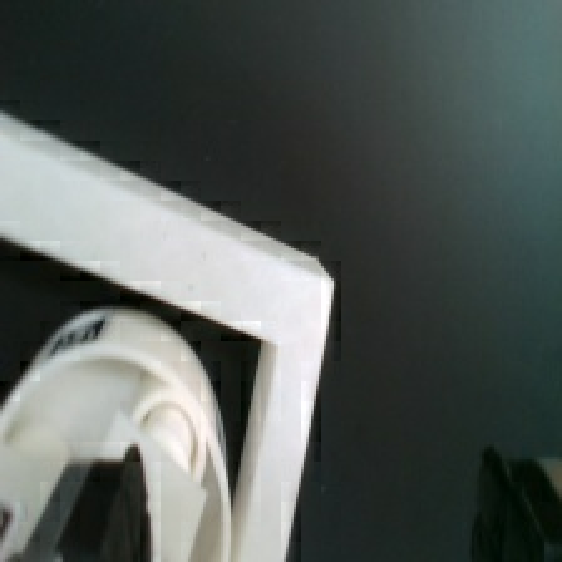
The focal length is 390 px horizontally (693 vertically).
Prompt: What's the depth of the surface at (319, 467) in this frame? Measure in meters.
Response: 0.211m

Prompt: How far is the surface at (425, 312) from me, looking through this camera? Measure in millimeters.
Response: 212mm

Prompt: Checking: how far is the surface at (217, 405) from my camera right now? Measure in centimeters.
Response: 18.7cm

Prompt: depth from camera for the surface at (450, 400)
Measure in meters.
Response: 0.222m

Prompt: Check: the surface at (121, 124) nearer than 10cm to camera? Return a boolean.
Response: false

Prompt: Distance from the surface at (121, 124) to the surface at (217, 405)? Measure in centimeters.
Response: 8.2cm

